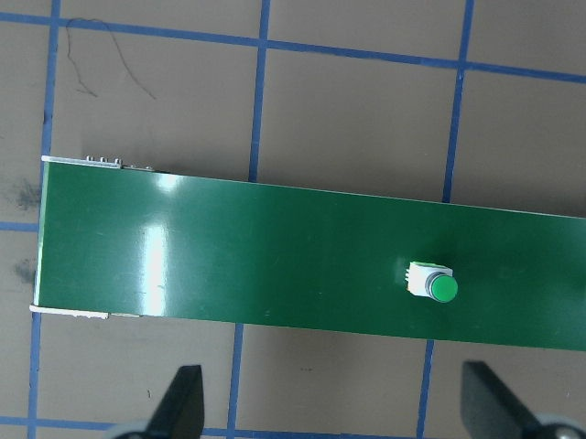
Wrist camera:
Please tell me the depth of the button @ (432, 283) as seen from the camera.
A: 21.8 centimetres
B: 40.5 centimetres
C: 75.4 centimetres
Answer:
B
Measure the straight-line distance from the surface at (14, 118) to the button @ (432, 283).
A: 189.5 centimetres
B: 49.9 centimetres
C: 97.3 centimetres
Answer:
B
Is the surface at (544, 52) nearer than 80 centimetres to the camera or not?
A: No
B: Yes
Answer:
B
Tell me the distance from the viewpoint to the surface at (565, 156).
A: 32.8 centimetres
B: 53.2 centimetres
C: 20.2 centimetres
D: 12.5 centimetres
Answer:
B
